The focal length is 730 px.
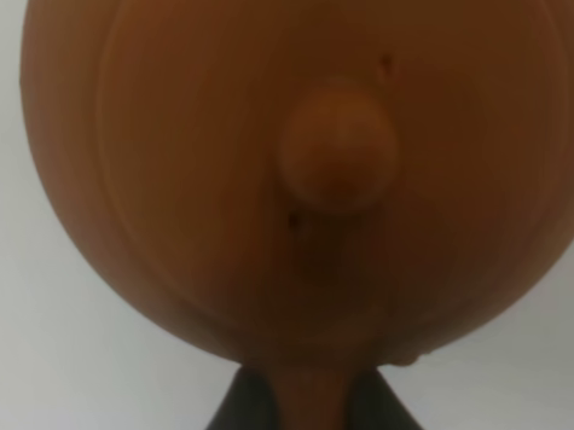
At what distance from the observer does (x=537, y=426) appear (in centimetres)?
19.3

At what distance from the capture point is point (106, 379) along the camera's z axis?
258mm

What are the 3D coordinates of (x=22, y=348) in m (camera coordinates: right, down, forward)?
(-0.097, 0.049, 0.274)

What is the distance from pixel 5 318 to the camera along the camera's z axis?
0.273 m

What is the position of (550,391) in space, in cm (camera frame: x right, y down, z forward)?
(6.6, 4.5, 18.8)

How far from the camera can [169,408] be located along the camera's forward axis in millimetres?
250

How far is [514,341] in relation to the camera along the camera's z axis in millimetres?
187

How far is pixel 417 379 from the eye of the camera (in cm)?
20.7

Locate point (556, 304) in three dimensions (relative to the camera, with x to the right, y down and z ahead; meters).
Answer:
(0.065, 0.022, 0.178)

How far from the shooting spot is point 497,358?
0.192 metres

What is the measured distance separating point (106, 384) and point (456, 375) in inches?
4.90

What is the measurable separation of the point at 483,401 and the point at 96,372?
134 mm

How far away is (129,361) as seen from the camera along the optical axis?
0.822 ft

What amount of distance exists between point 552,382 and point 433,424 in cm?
3.8

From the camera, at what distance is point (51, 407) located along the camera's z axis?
276 mm
